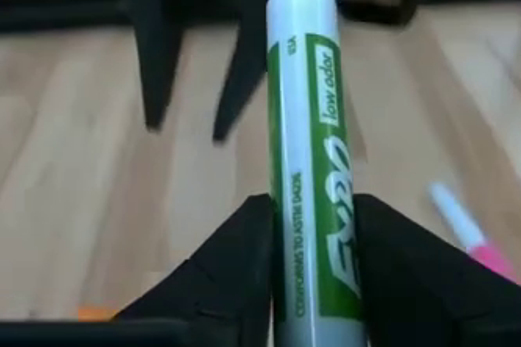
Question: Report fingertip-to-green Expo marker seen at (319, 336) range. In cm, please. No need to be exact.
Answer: ~3 cm

